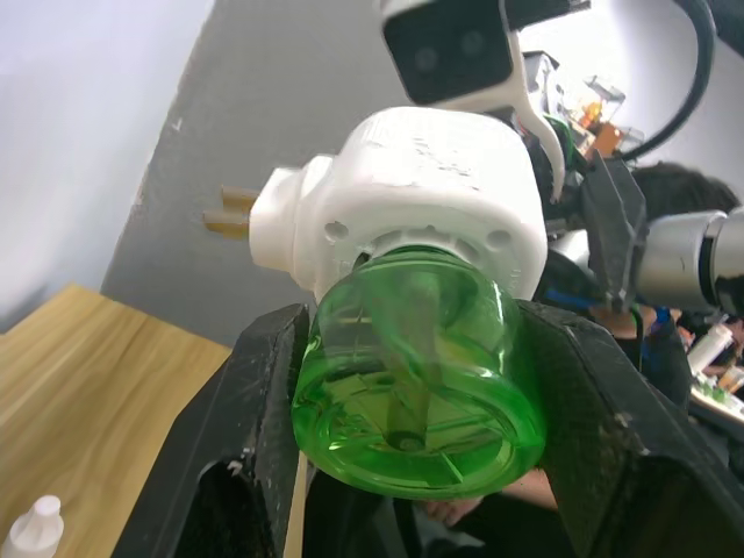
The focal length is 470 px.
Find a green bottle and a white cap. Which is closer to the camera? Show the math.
Green bottle: at (414, 406), depth ≈ 7.3 cm
White cap: at (35, 535), depth ≈ 25.3 cm
Depths: 7.3 < 25.3
Closer to the camera: green bottle
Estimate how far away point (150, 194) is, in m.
0.682
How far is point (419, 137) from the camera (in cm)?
10.8
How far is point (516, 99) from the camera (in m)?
0.167
